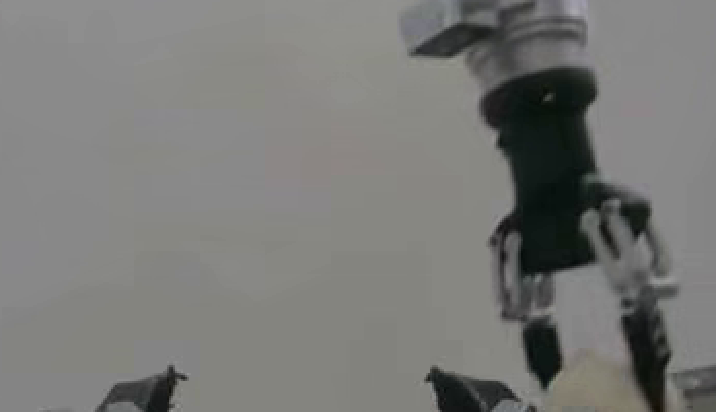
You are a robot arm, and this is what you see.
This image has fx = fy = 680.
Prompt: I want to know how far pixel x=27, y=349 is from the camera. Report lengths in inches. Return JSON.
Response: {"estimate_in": 23.4}

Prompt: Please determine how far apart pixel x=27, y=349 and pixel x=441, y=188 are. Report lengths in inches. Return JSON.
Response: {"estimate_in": 17.4}

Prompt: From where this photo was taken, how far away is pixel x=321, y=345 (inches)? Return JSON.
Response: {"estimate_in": 26.3}

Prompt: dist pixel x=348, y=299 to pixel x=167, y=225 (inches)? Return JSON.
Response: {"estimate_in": 7.6}

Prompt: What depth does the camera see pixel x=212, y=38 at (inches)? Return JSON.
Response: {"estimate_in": 26.5}

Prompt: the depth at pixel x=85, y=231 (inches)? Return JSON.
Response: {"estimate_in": 24.4}

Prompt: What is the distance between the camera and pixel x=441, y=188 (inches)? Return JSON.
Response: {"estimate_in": 28.6}

